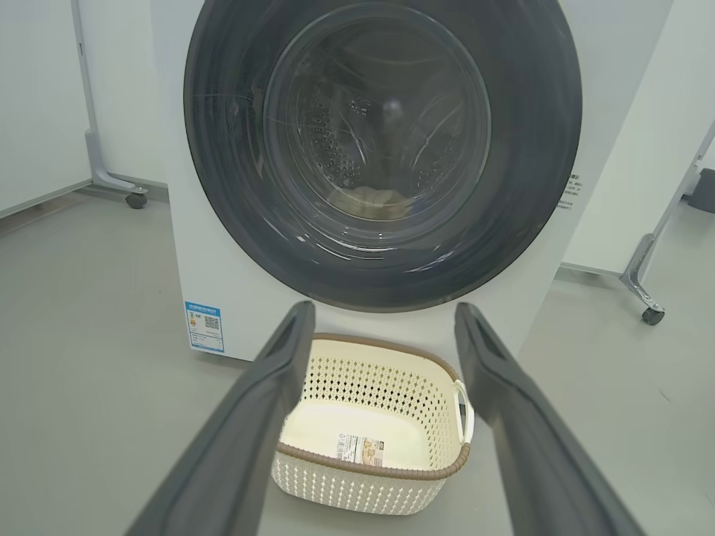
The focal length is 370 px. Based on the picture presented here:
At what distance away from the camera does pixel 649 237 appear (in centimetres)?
110.6

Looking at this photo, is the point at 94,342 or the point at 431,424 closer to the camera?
the point at 431,424

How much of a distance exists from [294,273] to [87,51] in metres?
1.177

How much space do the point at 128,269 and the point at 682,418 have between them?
1.368m

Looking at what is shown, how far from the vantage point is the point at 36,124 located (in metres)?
1.050

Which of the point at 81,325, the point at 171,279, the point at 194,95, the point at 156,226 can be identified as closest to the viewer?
the point at 194,95

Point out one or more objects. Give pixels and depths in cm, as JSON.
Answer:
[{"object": "door", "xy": [532, 149], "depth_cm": 40.5}]

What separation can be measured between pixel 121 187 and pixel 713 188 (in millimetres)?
4049

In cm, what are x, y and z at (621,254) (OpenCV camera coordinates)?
(88.5, -4.5, 114.7)

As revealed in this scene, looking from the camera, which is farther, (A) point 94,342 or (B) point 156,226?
(B) point 156,226

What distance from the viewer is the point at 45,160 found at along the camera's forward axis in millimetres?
1112

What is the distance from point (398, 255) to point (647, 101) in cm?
95.3

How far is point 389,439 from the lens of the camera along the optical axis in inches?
24.17

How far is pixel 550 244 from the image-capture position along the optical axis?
48.3cm

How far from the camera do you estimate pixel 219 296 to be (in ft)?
2.078

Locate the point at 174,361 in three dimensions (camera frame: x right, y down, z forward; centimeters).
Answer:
(-35.0, 18.1, 72.3)

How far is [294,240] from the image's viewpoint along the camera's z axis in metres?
0.526

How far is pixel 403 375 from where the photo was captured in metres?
0.628
